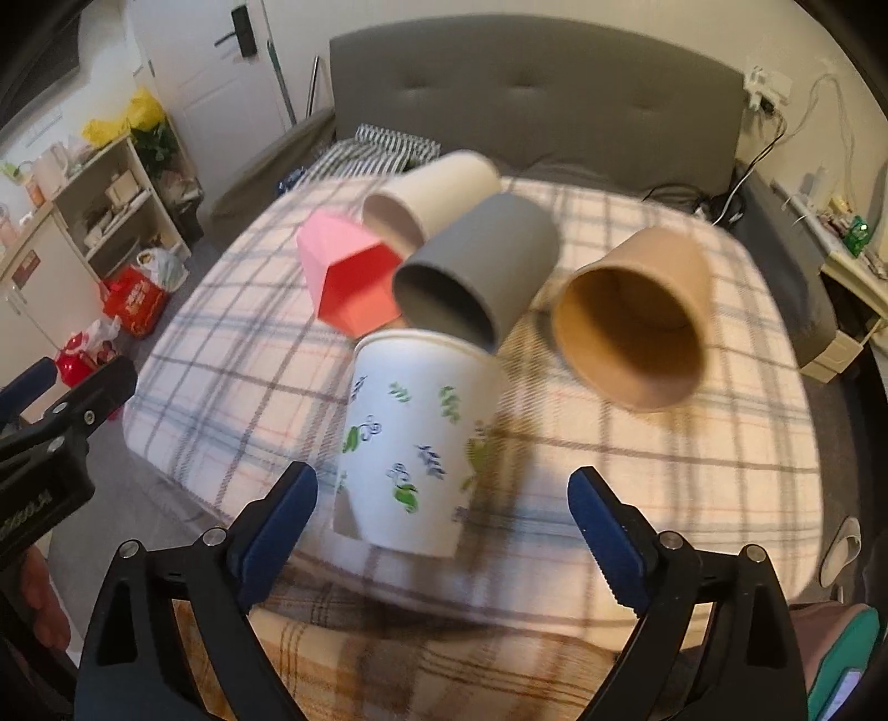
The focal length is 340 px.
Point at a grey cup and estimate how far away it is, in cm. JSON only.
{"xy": [478, 272], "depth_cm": 15.6}
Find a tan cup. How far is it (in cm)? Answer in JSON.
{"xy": [633, 322], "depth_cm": 20.6}
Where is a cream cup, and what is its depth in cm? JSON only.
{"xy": [433, 194], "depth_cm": 21.1}
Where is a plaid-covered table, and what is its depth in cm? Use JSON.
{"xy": [666, 472], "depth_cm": 15.4}
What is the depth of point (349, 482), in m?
0.119
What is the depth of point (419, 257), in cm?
16.4
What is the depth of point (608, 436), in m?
0.170
